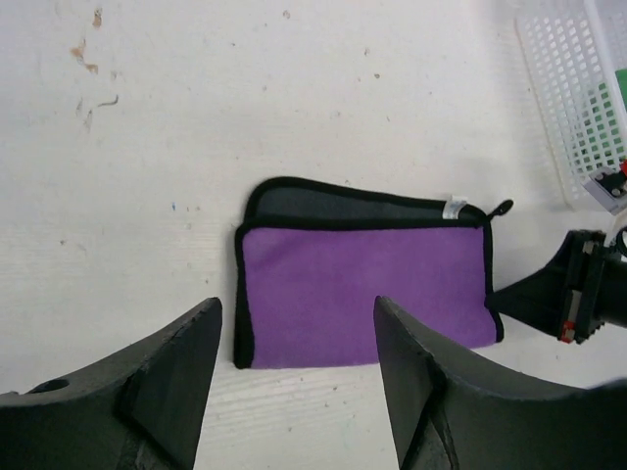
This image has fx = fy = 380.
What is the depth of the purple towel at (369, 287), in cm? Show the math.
Physical size ≈ 12.3 cm
Edge pixels: (369, 230), (371, 363)
Size in the image = √((371 − 369)² + (363 − 230)²) = 133 px
Depth = focal length × physical size ÷ size in the image = 380 × 12.3 ÷ 133 = 35.1 cm
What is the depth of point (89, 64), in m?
0.282
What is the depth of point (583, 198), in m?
0.484
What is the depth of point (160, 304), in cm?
28.2
